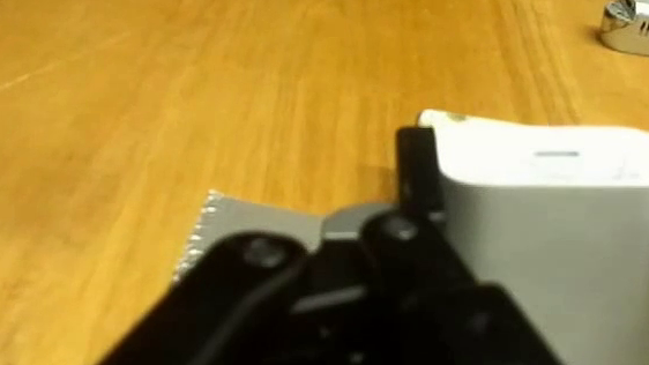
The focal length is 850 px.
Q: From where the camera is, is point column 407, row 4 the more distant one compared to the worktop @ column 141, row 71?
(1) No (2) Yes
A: (2)
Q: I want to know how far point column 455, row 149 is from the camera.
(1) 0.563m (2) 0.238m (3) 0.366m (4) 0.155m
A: (4)
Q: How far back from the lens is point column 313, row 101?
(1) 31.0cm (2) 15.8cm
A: (1)
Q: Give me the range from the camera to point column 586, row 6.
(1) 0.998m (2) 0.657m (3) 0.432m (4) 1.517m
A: (3)
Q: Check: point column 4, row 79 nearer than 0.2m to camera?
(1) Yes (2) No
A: (2)
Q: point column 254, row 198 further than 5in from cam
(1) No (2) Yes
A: (2)
